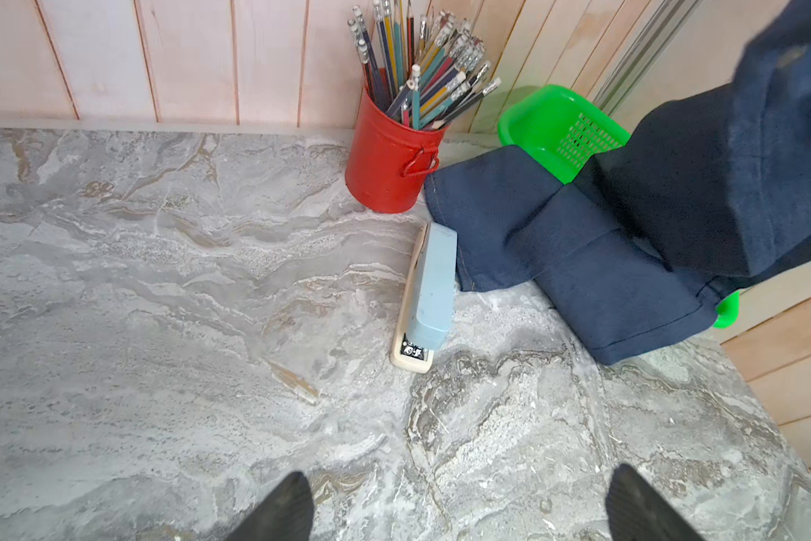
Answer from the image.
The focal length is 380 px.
**How far sideways must you move the gripper to be aligned with the leg hems @ (602,297)? No need to be exact. Tell me briefly.**
Estimate: 15 centimetres to the right.

**gripper pushed 64 centimetres where it points... still short of the leg hems @ (602,297)?**
No

